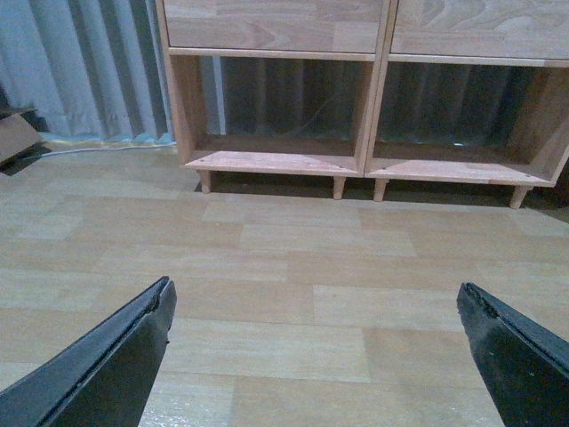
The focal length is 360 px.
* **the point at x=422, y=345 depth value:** 72 cm
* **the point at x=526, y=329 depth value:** 8 cm
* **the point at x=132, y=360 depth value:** 8 cm
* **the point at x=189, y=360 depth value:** 68 cm
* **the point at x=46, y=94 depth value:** 141 cm
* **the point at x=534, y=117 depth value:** 117 cm
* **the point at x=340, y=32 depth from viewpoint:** 87 cm
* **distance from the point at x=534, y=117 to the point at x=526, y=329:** 140 cm
